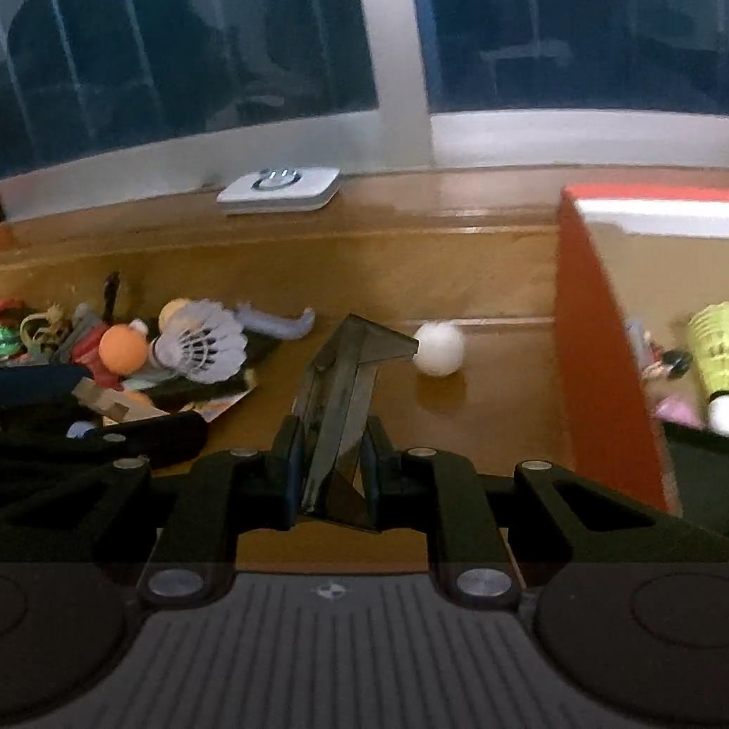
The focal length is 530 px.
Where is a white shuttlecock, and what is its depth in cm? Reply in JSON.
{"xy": [203, 342], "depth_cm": 40.4}
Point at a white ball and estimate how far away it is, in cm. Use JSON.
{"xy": [441, 342], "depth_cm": 35.5}
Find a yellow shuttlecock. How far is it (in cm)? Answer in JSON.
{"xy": [723, 335], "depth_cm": 28.2}
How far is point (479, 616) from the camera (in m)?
0.05
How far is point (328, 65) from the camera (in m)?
0.46
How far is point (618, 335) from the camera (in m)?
0.21
